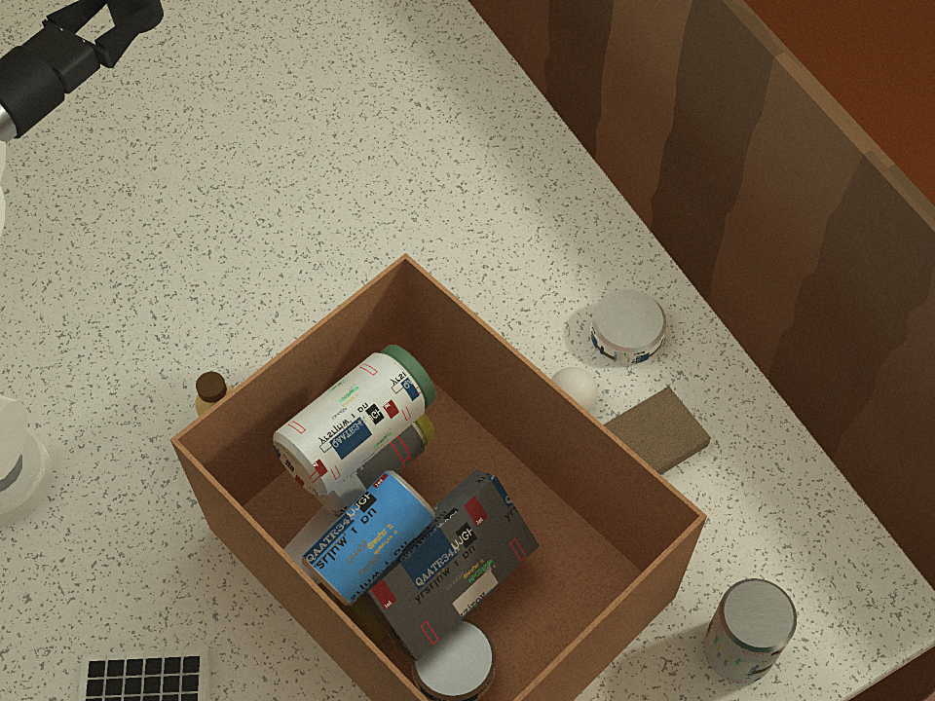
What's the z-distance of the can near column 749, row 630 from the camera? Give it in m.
around 1.26 m
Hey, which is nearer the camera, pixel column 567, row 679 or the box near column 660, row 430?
pixel column 567, row 679
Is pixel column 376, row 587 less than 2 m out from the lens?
yes
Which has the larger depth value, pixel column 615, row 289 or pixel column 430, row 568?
pixel column 615, row 289
